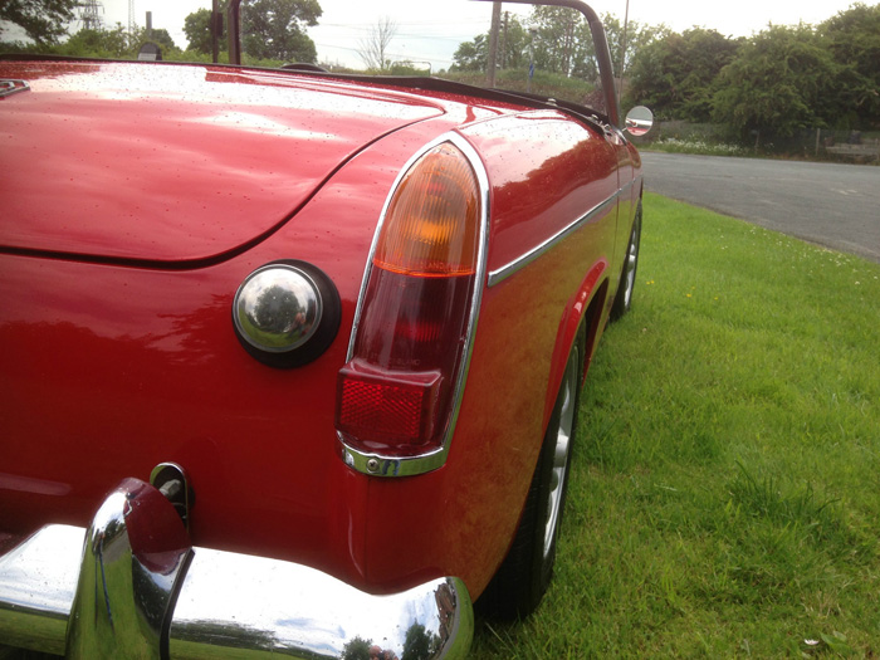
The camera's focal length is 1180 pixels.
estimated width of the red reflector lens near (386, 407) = 8.0 centimeters.
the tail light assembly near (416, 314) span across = 10.0 centimeters.
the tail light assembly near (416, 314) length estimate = 29.6 centimeters.
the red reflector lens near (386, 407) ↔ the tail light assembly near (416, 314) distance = 8.3 centimeters.
